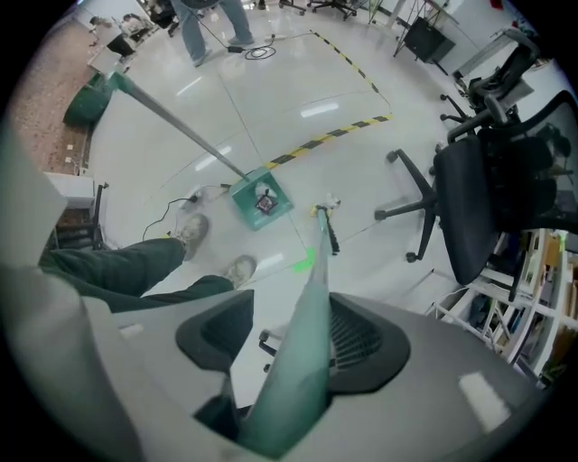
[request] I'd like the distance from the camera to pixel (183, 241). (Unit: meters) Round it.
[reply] 0.61 m
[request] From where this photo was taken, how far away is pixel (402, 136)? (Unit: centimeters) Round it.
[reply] 65 cm
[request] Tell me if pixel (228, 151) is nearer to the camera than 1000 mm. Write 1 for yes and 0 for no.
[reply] 1
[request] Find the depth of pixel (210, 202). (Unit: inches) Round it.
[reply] 28 in
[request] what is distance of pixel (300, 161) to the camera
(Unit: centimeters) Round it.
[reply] 68 cm
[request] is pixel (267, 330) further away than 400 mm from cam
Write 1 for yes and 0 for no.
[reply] 1
